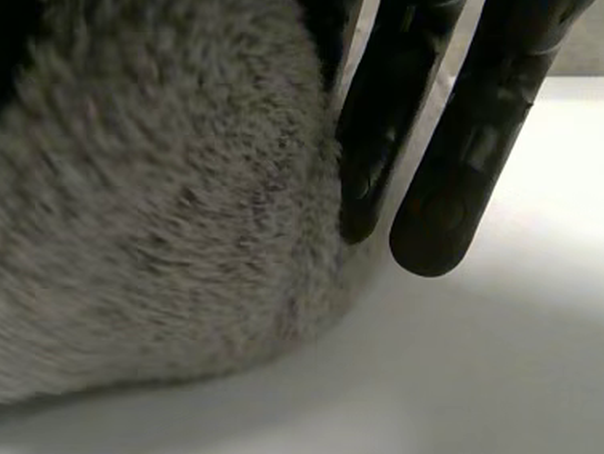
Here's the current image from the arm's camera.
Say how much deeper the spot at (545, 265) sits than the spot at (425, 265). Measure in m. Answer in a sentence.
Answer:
The range offset of the spot at (545, 265) beyond the spot at (425, 265) is 0.049 meters.
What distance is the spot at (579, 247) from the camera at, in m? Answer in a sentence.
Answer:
The distance from the camera to the spot at (579, 247) is 0.183 meters.
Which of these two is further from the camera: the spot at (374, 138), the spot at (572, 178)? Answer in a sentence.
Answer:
Of the spot at (374, 138) and the spot at (572, 178), the one farther from the camera is the spot at (572, 178).
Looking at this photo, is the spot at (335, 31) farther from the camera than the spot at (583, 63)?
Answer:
Nope.
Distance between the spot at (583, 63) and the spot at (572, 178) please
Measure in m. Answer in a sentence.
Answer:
In the real scene, the spot at (583, 63) and the spot at (572, 178) are separated by 0.376 meters, point to point.
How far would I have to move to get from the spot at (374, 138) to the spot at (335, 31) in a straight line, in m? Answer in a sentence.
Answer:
Measured point to point, the spot at (374, 138) and the spot at (335, 31) are 0.029 meters apart.
